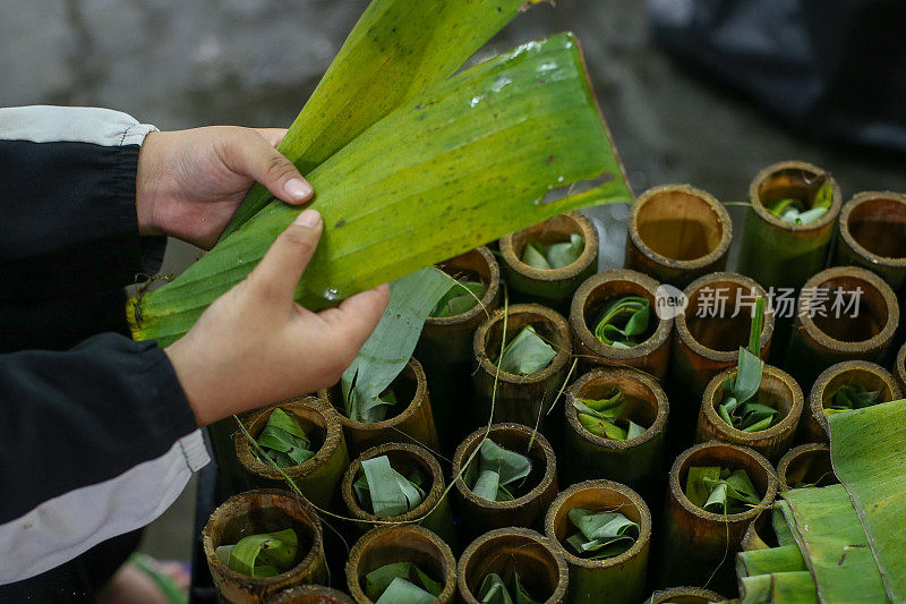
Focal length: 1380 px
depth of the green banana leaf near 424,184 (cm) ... 77.6
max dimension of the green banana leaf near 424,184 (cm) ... 28.6
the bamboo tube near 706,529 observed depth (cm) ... 80.8
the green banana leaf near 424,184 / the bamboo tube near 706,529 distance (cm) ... 26.0
